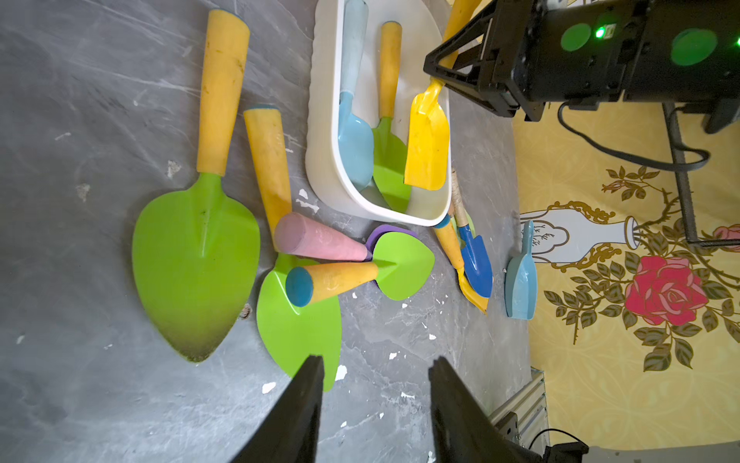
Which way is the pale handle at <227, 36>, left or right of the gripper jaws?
left

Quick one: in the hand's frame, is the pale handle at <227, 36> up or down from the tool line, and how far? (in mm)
115 mm up

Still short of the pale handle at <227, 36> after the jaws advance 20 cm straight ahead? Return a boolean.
false

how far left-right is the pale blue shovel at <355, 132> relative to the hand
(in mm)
15 mm left

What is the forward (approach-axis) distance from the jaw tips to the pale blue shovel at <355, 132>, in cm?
22.7 cm

